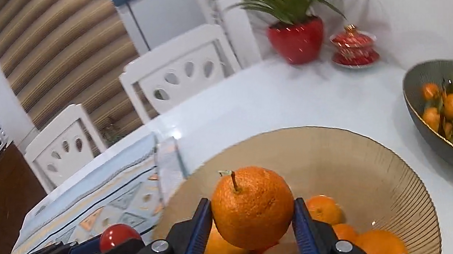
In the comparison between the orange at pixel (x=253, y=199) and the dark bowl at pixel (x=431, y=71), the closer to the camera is the orange.
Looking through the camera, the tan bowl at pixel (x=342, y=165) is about 10 in away.
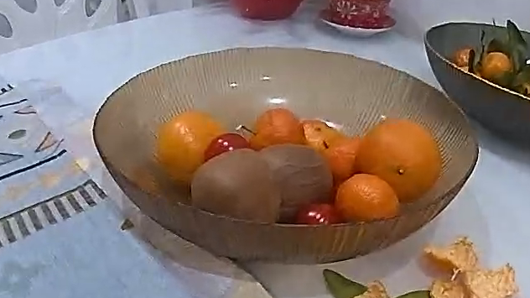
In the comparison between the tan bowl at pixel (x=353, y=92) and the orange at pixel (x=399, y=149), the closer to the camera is the orange.
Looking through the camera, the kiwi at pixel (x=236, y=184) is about 12 in away.
